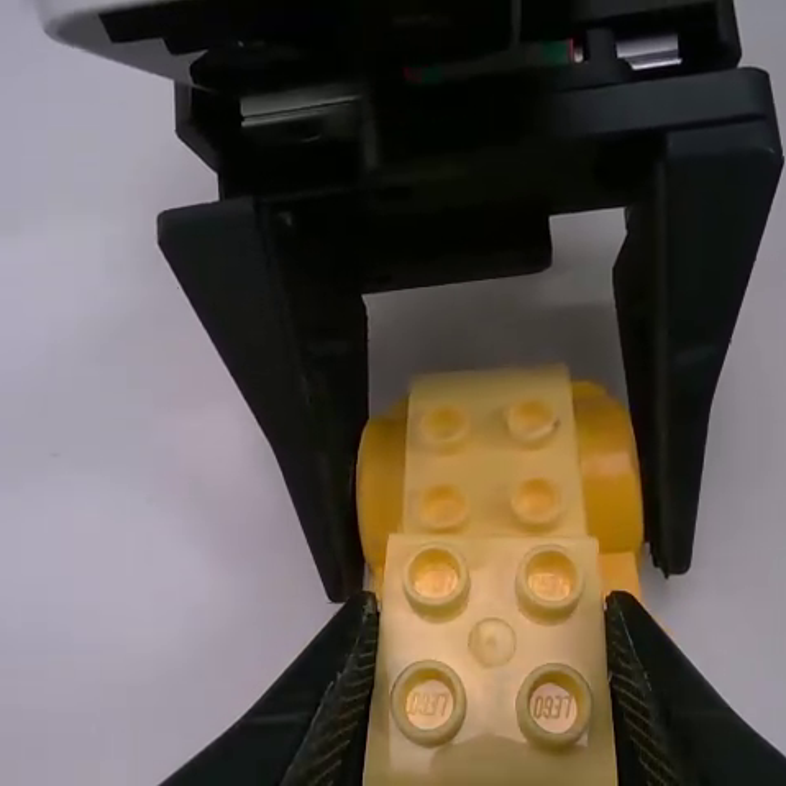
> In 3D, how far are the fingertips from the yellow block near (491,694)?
~0.4 inches.
